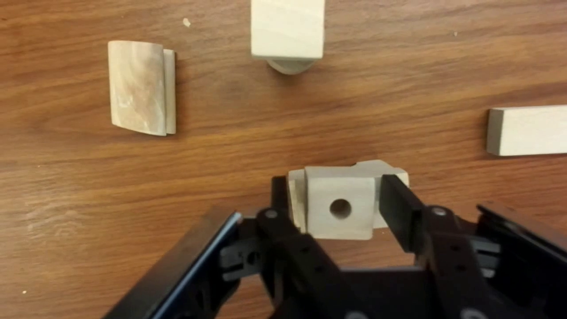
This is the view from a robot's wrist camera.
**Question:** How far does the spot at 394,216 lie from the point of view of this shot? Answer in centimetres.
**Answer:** approximately 15.2 cm

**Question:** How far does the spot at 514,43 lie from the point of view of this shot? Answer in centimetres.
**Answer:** approximately 19.7 cm

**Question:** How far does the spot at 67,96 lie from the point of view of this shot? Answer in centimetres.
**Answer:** approximately 21.2 cm

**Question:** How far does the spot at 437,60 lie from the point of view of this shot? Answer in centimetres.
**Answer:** approximately 20.0 cm

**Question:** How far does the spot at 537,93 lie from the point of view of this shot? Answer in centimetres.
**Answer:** approximately 20.1 cm

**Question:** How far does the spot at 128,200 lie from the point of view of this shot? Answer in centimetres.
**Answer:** approximately 22.3 cm

